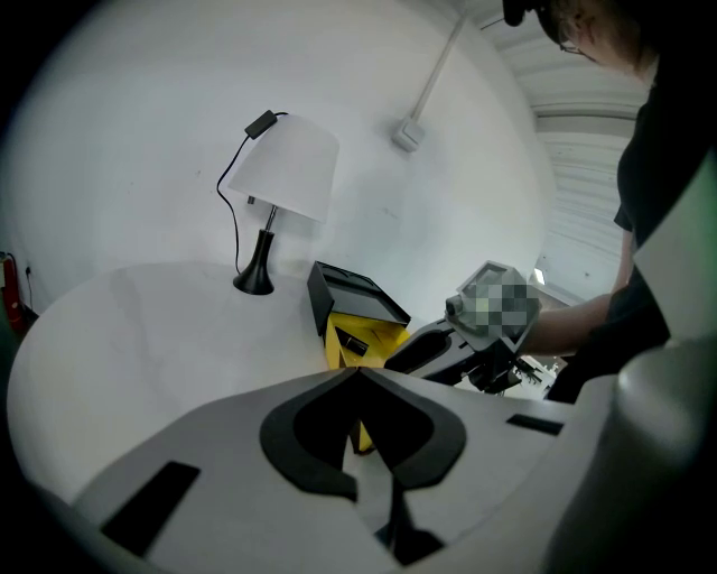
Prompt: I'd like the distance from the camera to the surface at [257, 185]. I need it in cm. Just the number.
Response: 22.1

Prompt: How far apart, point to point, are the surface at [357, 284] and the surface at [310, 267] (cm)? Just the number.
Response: 16.8

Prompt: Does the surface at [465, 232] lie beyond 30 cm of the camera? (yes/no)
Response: Yes

